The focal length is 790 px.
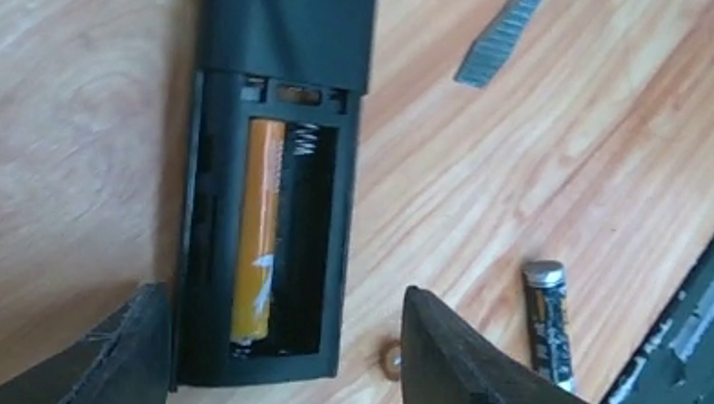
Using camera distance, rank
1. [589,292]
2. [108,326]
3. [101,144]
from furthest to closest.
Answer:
1. [589,292]
2. [101,144]
3. [108,326]

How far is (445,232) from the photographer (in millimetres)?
201

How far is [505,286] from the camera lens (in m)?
0.217

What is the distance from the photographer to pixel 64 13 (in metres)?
0.135

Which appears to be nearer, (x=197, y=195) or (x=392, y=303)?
(x=197, y=195)

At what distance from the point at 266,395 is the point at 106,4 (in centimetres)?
8.7

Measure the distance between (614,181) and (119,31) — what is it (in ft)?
0.533

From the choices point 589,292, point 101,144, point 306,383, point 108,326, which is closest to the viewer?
point 108,326

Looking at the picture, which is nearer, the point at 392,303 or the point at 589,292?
the point at 392,303

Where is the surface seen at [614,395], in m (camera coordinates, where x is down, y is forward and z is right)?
(0.061, 0.253, 0.080)

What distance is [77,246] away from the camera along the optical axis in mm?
139

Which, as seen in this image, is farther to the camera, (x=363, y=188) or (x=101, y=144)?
(x=363, y=188)

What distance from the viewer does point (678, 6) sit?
263mm

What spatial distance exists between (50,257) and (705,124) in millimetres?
227

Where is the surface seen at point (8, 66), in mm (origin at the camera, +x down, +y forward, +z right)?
(-23, 129, -59)

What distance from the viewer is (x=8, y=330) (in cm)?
13.2

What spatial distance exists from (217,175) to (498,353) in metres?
0.061

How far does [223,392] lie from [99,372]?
66 millimetres

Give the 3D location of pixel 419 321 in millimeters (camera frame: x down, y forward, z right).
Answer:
(19, 129, 10)

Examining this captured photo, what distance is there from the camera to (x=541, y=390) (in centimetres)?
10.0

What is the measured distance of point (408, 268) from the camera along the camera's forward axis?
19.3 cm

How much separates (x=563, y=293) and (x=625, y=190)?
0.166ft

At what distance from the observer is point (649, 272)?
263 millimetres
